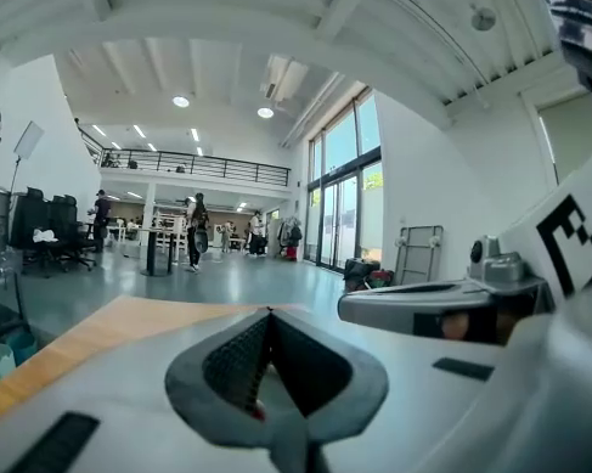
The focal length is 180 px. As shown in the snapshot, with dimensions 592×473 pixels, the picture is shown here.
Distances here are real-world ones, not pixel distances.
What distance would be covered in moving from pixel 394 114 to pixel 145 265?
5.540 m

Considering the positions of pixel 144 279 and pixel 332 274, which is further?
pixel 332 274

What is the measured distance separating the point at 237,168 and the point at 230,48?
12.995ft

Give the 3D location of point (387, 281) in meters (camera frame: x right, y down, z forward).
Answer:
(1.356, 0.676, 2.634)

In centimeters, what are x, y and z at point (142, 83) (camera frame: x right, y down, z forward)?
(-514.9, -528.6, 365.9)

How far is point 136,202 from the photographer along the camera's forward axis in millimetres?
5909

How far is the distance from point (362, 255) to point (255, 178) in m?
4.601

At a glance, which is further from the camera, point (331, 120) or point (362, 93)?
point (331, 120)

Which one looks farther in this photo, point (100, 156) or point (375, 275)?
point (100, 156)

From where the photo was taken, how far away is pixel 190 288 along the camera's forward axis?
236.3cm

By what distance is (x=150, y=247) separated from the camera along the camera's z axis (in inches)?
95.40

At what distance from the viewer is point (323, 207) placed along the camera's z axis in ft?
17.961

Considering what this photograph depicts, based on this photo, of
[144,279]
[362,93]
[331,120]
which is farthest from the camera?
[331,120]

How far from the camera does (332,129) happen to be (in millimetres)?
5127

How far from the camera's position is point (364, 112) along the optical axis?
12.760 ft

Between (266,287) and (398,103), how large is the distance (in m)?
3.928

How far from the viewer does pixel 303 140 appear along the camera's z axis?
241.46 inches

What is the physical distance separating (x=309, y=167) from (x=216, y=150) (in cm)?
343.8

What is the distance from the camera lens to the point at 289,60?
11.080ft

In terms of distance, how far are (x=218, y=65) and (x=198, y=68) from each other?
0.650m

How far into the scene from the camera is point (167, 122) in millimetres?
4789

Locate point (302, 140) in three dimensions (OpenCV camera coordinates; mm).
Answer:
(296, -3498, 6175)

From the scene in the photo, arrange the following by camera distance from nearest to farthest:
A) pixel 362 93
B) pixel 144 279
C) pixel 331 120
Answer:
pixel 144 279 → pixel 362 93 → pixel 331 120
